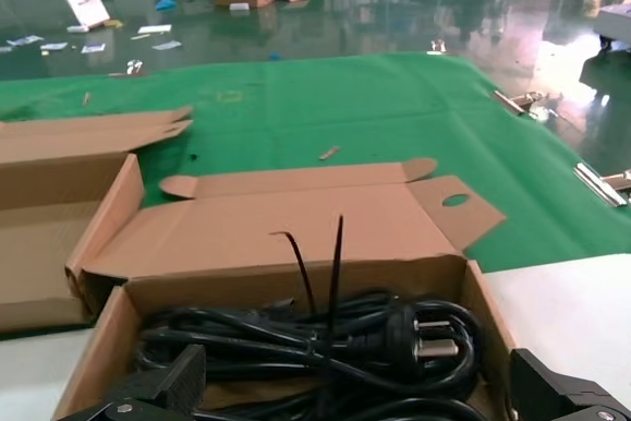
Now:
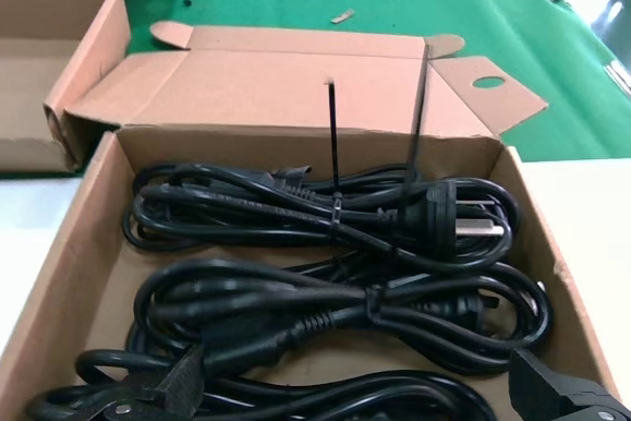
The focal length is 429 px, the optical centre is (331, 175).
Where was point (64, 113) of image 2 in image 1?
[82, 272]
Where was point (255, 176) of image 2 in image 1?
[242, 314]
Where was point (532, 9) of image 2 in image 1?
[499, 124]
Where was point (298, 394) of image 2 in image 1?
out of view
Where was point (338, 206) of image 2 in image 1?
[314, 337]
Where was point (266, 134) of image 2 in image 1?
[253, 273]
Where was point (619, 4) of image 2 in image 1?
[606, 96]
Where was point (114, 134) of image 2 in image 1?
[122, 287]
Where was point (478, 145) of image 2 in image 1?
[444, 263]
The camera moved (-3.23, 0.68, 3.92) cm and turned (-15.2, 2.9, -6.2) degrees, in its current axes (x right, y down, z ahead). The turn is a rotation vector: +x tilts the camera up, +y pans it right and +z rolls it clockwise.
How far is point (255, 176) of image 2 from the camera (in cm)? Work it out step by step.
Same point in image 1: (242, 314)
Lens distortion: small
Corrected for the turn = (242, 314) rotated by (15.2, -2.9, 6.2) degrees = (216, 186)
Parallax in x = 216 - 255 = -39 px
Pixels from centre = 216 - 331 = -115 px
Depth = (focal length · move right - pixels from centre · move ahead) / parallax = (429 · (-3.23) - (-115) · 3.92) / (-39) = (-1385.67 - (-450.8)) / (-39) = -934.87 / (-39) = 24.0 cm
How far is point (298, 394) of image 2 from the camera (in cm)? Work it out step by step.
Same point in image 1: out of view, so can't triangulate
Depth by eye ≈ 19.2 cm
